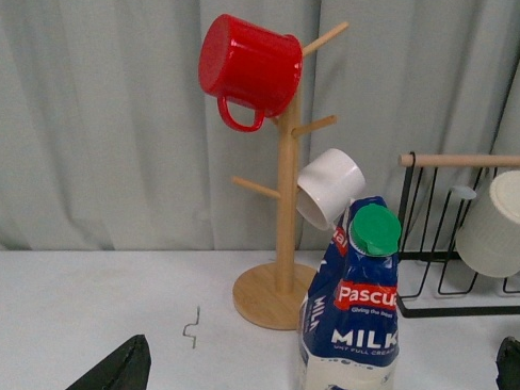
If the end effector travels 200 mm straight along where it's pointed, does it stop short of the cup at [249, 63]? Answer in JSON. Answer: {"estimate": true}
How far sideways must you move the gripper to be aligned with the green cap? Measure in millimeters. No need to be exact. Answer in JSON. Positive means left. Answer: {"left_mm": -51}
Tell me whether the jaws would still fall short of the green cap once pushed 72 mm along their axis. Answer in JSON. Answer: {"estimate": true}
From the wrist cam's point of view, where is the cup at [249, 63] relative to the gripper's aim, horizontally and vertically? Measure in millimeters. No need to be exact. Answer in JSON. Use signs: + is left and down. Answer: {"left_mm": 31, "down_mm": -29}
